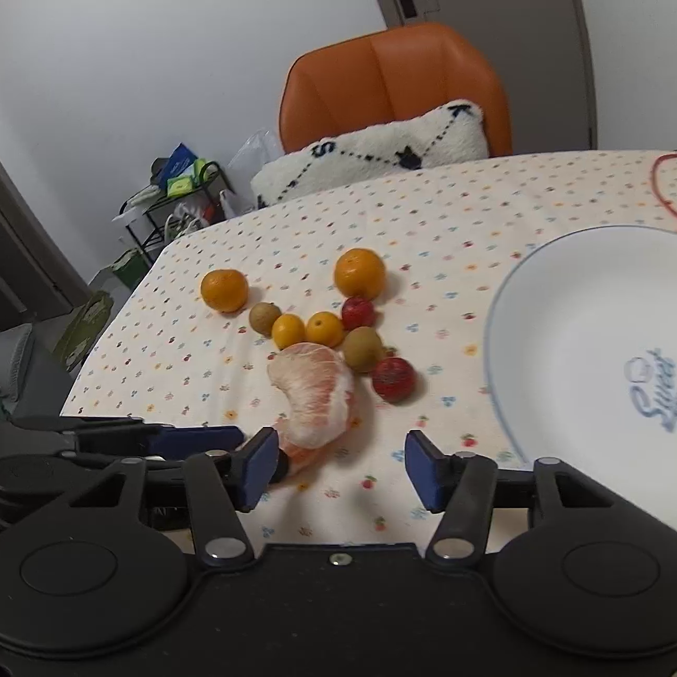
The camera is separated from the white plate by 18.6 cm.
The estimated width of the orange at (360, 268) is 3.8 cm.
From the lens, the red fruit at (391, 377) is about 21.5 cm away.
